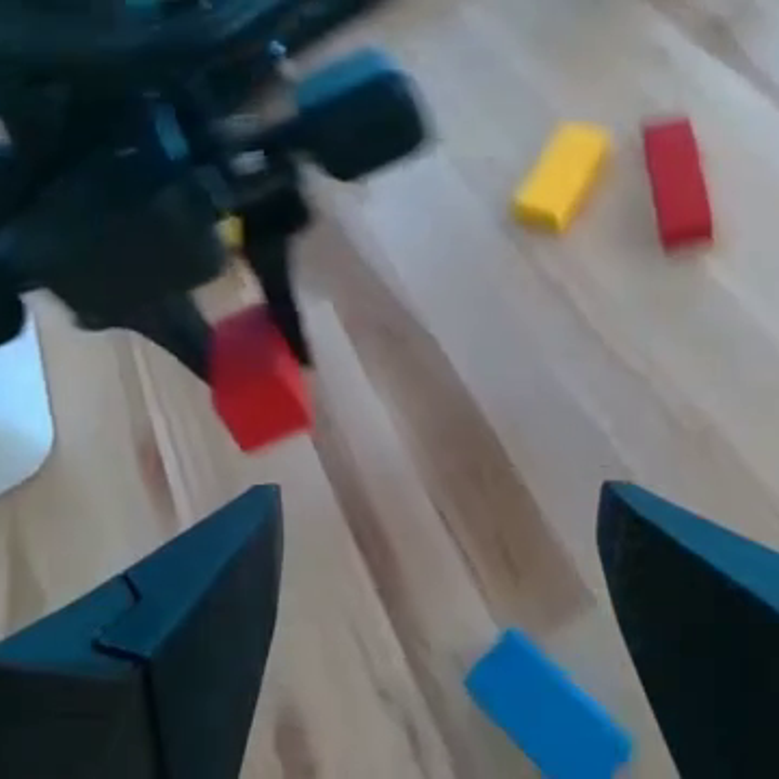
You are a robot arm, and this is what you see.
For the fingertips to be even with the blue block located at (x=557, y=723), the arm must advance 0.11 metres.
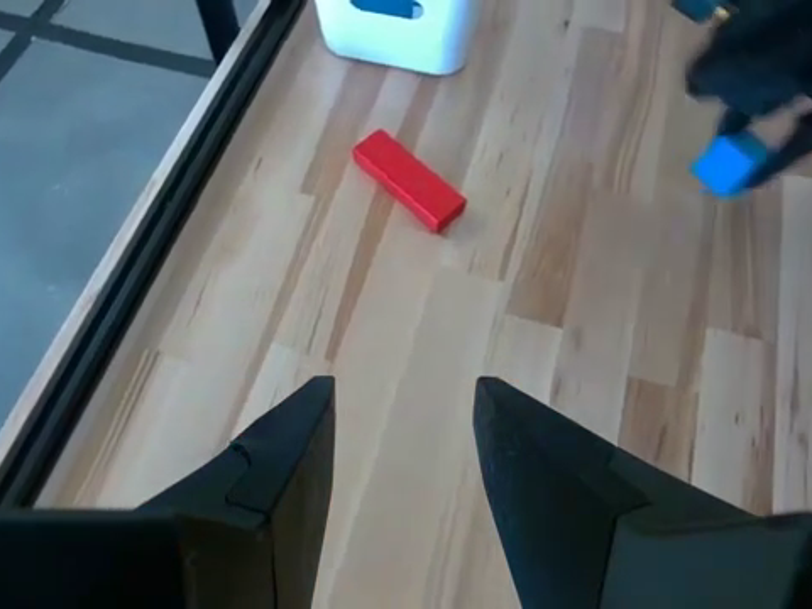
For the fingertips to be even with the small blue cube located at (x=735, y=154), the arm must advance 0.25 metres.
